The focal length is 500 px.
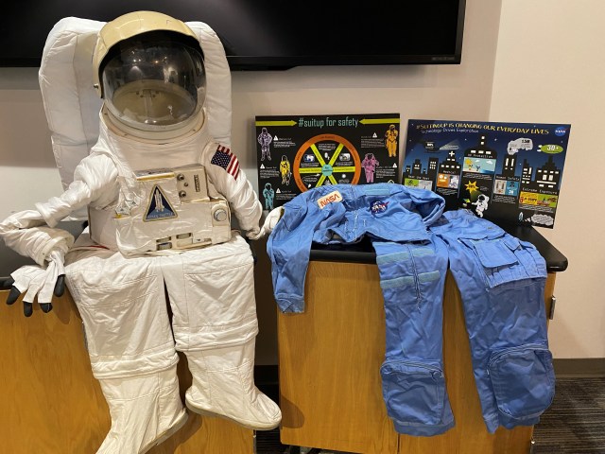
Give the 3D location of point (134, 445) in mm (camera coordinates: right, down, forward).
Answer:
(-392, 511, 1175)

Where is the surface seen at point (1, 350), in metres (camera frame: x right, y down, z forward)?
(-0.71, 0.29, 1.18)

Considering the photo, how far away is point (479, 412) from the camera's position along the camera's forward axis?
1291 millimetres

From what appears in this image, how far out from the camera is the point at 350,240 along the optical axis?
123 cm

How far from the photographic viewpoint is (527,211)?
1.41 m

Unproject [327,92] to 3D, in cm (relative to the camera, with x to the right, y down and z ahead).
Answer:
(7, -40, 149)

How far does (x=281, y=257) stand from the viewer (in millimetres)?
1207

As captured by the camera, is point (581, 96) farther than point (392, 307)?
Yes

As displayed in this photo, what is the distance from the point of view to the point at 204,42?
127cm

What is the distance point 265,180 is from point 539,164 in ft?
2.54

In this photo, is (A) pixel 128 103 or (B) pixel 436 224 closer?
(A) pixel 128 103

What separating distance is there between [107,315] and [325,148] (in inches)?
30.3

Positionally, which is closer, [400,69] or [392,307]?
[392,307]

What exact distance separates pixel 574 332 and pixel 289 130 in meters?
1.21

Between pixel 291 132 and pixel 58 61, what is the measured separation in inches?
25.0

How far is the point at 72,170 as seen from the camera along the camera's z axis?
132cm

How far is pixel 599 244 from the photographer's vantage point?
1642 mm

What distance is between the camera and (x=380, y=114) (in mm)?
1506

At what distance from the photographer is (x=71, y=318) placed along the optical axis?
1181mm

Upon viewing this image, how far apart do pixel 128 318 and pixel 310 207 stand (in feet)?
1.76

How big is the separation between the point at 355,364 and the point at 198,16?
3.32 feet
